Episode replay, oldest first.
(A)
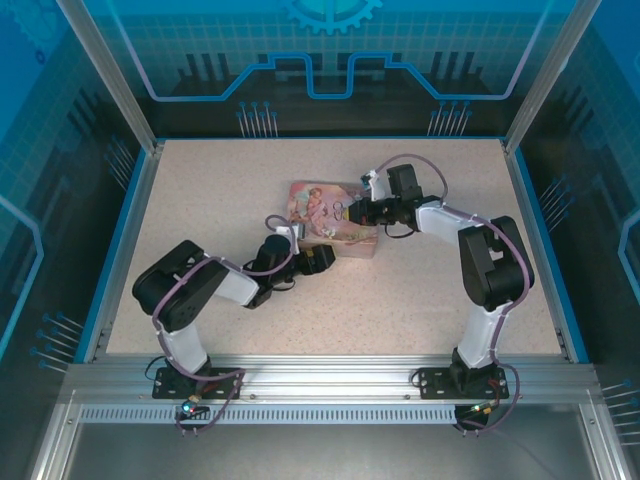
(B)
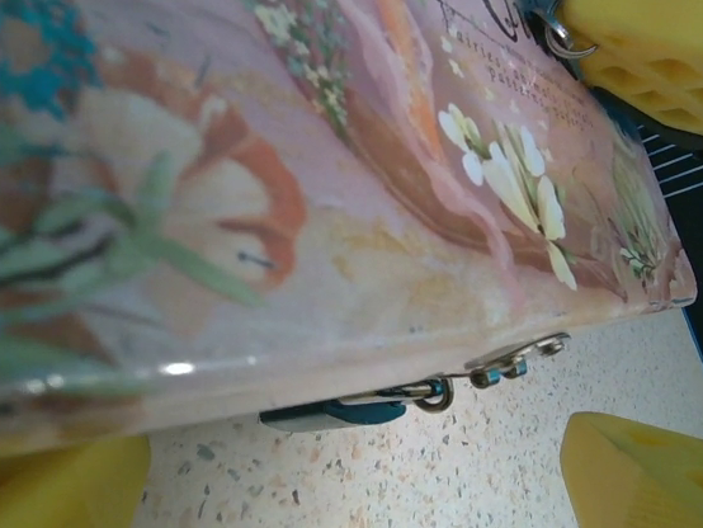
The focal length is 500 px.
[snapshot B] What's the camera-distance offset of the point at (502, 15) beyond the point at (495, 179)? ~1.1 in
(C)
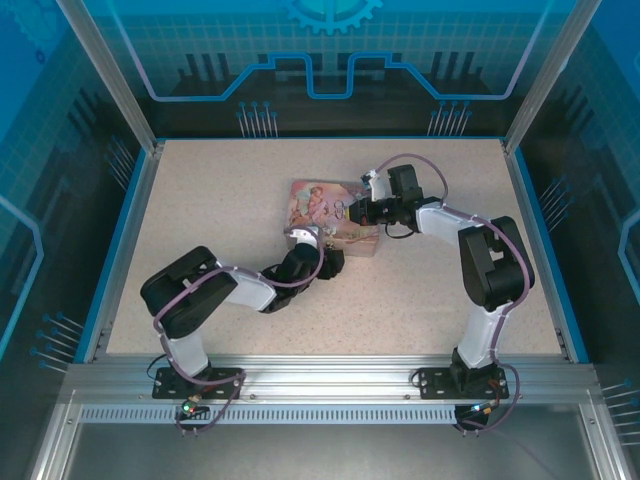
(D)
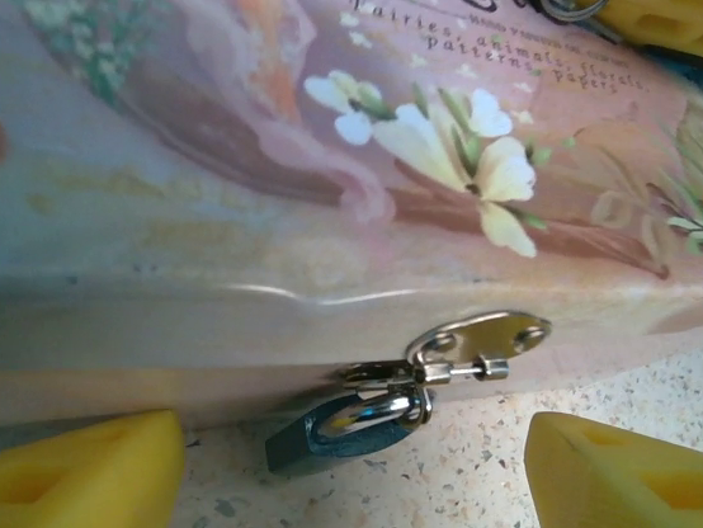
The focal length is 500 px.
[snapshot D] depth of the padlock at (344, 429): ~3.5 in
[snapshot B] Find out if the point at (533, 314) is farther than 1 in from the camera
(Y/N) Y
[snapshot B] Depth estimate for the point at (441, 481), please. ~6.8 in
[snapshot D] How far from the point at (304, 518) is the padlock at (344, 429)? ~1.8 in
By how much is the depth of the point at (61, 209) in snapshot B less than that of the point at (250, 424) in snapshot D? 3.6 in
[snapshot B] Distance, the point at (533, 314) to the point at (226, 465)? ~3.4 in
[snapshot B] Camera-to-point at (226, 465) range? ~4.7 in
